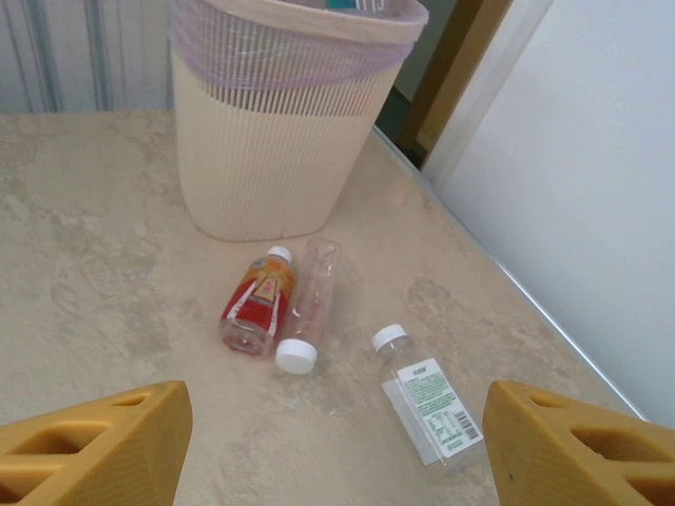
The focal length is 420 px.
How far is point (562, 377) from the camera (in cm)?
54.7
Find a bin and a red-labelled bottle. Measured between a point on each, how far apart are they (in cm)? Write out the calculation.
Bin: pixel (282, 84), depth ≈ 37.2 cm
Red-labelled bottle: pixel (251, 318), depth ≈ 40.5 cm
Difference across the image ≈ 21.8 cm
Depth difference = 40.5 - 37.2 = 3.3 cm
Straight-line distance = √(difference across the image² + depth difference²) = √(21.8² + 3.3²) = 22.0 cm
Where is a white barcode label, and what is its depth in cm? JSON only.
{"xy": [441, 413], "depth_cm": 41.4}
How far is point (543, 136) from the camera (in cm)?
65.8
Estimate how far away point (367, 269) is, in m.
0.580
